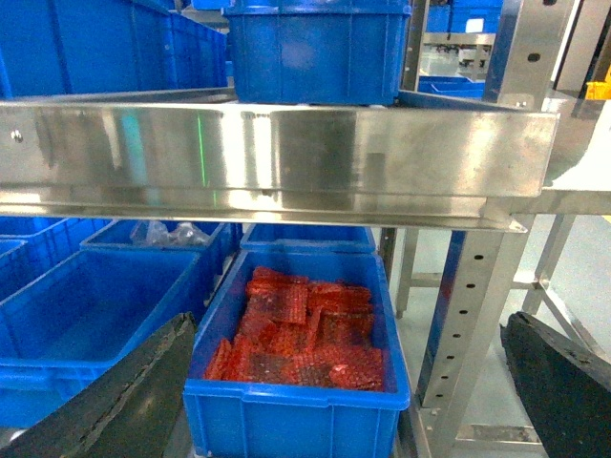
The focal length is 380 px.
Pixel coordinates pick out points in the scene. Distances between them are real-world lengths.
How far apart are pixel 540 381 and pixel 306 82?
2.450 feet

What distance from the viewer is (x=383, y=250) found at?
4.161 ft

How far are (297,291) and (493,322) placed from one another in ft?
1.420

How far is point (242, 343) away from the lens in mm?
716

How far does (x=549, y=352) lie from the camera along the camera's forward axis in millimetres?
82

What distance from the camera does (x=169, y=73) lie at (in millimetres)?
783

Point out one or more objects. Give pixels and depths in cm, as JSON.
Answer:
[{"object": "red packets", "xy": [301, 334], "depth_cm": 81.1}]

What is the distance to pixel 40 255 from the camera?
1.091 metres

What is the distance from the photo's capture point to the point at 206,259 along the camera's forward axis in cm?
98.8

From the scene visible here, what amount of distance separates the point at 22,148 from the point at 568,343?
15.46 inches

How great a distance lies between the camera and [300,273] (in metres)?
0.981

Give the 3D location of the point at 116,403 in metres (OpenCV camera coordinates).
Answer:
(-0.034, 0.029, 0.067)

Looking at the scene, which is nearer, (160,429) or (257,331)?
(160,429)

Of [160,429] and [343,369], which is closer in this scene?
[160,429]

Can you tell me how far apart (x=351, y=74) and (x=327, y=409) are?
59.3cm

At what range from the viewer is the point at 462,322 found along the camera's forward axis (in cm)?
57.5

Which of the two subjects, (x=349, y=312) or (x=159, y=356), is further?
(x=349, y=312)

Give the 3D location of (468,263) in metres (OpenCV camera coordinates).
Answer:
(0.213, 0.036, 0.515)
